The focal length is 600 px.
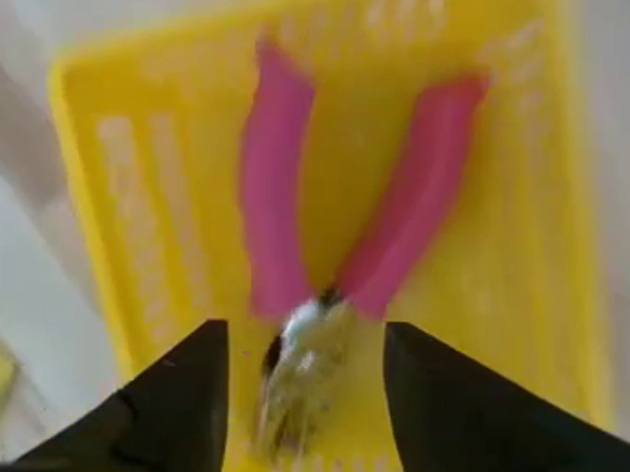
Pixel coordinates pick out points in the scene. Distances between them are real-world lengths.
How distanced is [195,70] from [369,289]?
0.086m

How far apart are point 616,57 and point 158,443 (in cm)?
17.0

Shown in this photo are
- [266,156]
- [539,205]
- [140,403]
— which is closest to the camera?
[140,403]

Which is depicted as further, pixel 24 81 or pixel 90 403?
pixel 90 403

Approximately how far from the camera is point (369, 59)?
0.183 metres

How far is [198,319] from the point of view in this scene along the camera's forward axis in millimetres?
196

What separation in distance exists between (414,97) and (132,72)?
0.280ft

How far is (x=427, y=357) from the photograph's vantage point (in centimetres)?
9.0

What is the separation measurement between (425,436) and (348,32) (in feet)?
0.425

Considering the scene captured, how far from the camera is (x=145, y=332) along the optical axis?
0.553 ft

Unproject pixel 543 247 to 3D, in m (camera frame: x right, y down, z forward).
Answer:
(0.068, 0.004, 0.186)

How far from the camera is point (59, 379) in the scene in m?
0.223

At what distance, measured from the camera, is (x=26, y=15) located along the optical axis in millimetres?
194

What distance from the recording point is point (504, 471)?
67 millimetres

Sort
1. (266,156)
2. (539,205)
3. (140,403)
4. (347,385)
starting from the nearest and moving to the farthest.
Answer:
(140,403), (266,156), (539,205), (347,385)

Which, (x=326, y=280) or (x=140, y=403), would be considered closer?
(x=140, y=403)

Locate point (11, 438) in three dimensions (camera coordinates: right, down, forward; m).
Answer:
(-0.125, 0.084, 0.232)

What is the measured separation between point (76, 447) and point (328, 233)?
14.3cm

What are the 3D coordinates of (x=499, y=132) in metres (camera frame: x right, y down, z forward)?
(0.053, -0.030, 0.181)

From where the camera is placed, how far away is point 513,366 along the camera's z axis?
0.644ft

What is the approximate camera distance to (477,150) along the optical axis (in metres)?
0.183

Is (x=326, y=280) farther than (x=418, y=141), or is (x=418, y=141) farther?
(x=326, y=280)

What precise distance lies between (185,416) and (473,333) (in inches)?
5.70
